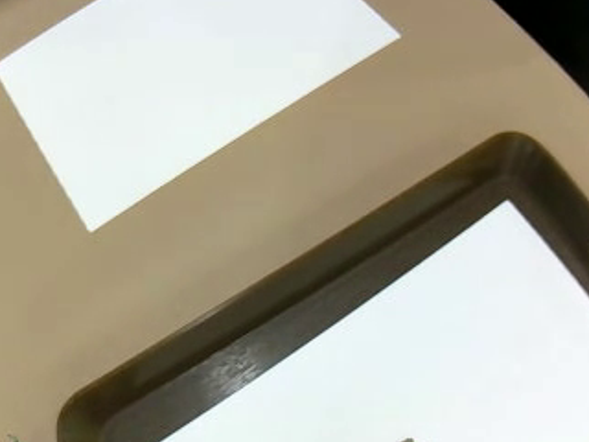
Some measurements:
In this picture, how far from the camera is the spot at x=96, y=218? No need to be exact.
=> 49 centimetres.
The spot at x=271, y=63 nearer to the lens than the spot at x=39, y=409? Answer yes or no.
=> No.
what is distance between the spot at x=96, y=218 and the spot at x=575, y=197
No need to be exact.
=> 35 centimetres.
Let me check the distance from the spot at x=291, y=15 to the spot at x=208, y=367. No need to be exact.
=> 30 centimetres.
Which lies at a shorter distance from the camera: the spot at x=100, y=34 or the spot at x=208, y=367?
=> The spot at x=208, y=367.
